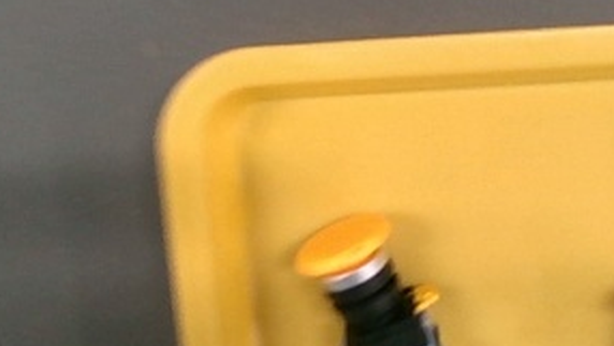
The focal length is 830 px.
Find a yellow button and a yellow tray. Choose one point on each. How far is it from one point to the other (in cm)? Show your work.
Yellow button: pixel (346, 243), depth ≈ 31.8 cm
Yellow tray: pixel (552, 168), depth ≈ 33.5 cm
Offset across the image ≈ 8.8 cm
Depth offset = 33.5 - 31.8 = 1.7 cm
Distance = √(offset across the image² + depth offset²) = √(8.8² + 1.7²) = 9.0 cm
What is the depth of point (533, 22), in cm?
32.5
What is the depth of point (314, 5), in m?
0.328
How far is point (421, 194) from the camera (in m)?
0.341
